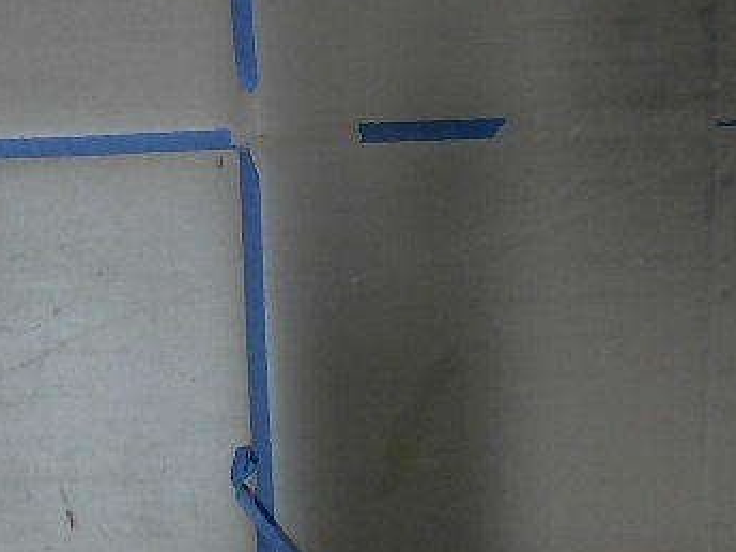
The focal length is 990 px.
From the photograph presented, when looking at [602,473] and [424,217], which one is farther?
[602,473]

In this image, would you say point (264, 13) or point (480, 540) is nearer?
point (264, 13)

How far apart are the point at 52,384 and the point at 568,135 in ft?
0.957

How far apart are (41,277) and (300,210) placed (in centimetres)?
13.5

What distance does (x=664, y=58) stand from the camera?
19.89 inches

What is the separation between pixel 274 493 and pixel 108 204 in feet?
0.571

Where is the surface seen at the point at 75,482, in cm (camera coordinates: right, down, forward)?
(-15.2, 10.8, 51.0)

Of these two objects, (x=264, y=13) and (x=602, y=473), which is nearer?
(x=264, y=13)

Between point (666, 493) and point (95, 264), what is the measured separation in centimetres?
32.5

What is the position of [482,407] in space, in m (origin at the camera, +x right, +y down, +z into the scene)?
(0.060, 0.069, 0.526)

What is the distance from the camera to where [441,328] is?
1.694ft

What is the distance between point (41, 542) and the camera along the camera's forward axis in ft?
1.685

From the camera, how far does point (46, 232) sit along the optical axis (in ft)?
1.601

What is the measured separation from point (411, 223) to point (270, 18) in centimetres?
12.5

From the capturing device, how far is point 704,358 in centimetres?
53.3

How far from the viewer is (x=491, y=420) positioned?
527 mm

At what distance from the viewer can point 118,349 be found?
19.74 inches

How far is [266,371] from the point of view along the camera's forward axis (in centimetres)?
51.1

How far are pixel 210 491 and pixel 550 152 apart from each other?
0.248m

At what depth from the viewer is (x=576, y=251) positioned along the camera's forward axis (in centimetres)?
51.7

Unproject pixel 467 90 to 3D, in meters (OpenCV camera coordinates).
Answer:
(0.050, -0.093, 0.498)
